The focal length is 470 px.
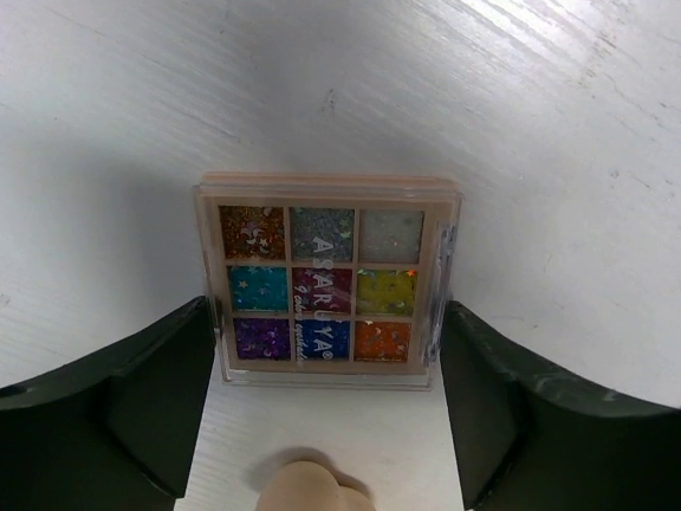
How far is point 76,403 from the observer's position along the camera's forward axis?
0.072 meters

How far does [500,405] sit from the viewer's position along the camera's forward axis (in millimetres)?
86

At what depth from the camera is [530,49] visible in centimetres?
10.9

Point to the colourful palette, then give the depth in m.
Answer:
[324,282], 0.138 m

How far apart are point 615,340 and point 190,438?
0.453 feet

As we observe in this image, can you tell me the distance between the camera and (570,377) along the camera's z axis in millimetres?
84

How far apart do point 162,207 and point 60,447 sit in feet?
0.252

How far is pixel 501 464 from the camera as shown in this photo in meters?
0.086

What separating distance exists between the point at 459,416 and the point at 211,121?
0.099 meters

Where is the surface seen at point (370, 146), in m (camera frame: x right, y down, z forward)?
(0.008, -0.029, 0.122)

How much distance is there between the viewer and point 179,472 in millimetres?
114

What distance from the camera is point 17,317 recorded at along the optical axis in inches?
6.09

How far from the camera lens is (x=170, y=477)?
109 millimetres

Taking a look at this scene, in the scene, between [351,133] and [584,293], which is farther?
[584,293]

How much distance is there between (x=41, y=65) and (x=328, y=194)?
77mm

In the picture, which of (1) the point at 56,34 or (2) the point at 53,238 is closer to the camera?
(1) the point at 56,34

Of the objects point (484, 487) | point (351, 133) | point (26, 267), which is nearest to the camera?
point (484, 487)

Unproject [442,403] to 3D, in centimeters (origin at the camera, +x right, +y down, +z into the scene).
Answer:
(3.8, 5.5, 17.2)
